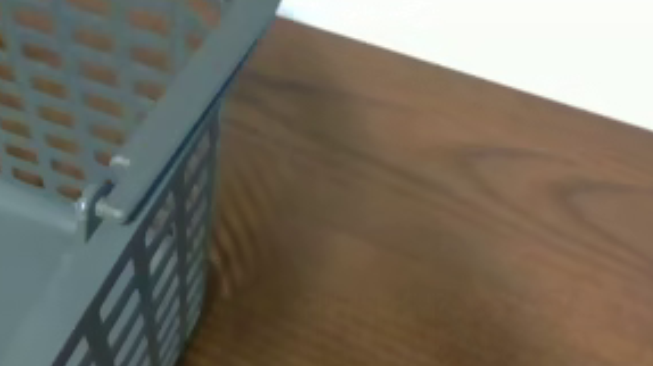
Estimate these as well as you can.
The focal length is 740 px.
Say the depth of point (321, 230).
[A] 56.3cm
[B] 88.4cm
A
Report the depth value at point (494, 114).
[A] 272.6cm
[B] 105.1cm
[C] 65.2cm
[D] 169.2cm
C
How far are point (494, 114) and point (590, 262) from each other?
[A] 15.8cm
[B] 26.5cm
A
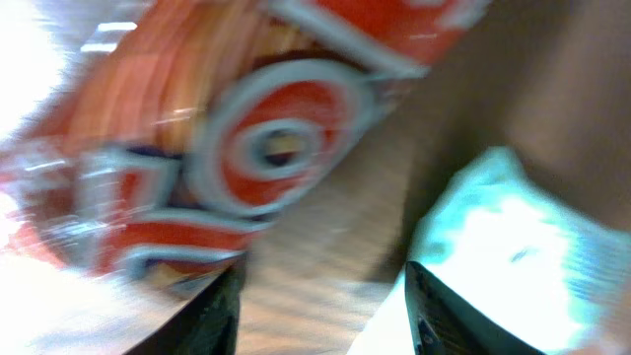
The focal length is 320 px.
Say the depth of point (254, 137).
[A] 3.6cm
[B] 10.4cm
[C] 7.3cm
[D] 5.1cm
C
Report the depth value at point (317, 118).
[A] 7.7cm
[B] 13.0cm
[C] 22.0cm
A
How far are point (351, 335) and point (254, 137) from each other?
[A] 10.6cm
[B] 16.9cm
A
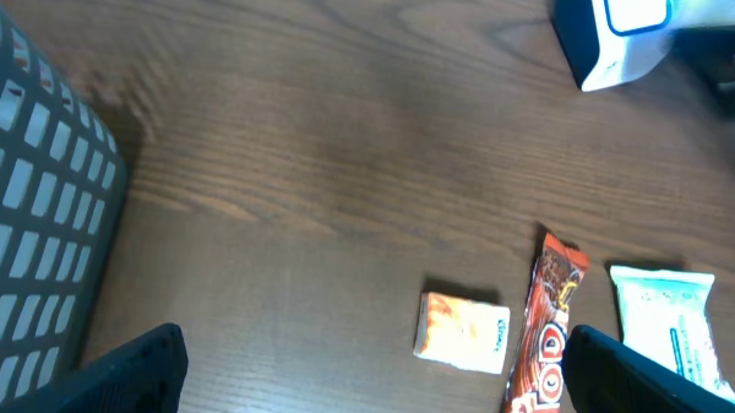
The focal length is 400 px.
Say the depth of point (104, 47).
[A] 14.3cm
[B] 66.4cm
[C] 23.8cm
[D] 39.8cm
D
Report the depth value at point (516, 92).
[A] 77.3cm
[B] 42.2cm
B
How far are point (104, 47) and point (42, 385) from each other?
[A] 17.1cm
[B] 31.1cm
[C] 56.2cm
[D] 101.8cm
B
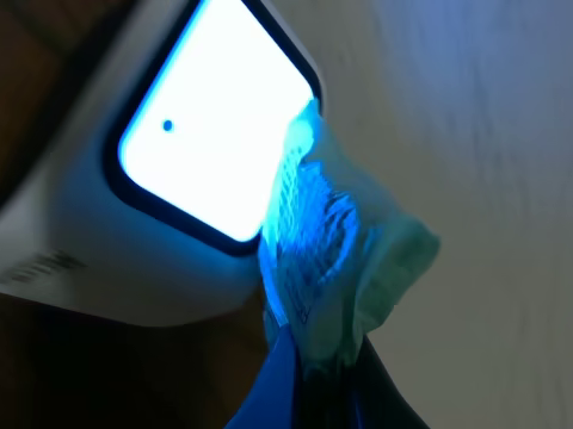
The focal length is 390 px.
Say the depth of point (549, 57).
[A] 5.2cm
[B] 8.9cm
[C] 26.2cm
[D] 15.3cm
D
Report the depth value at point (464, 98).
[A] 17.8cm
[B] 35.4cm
A
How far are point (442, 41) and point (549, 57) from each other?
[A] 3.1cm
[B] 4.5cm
B
